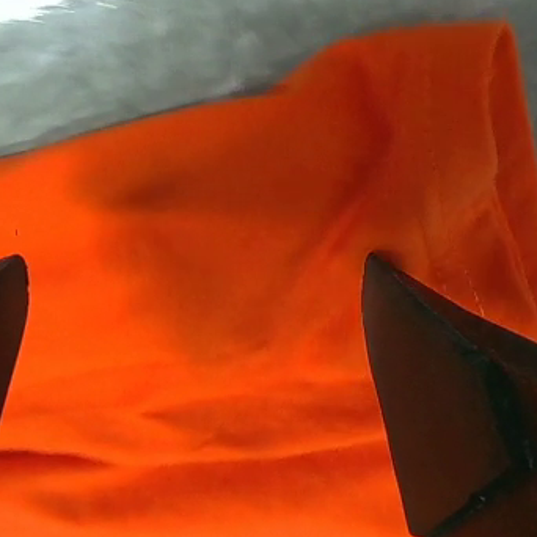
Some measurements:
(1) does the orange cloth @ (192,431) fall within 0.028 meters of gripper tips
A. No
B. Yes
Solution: A
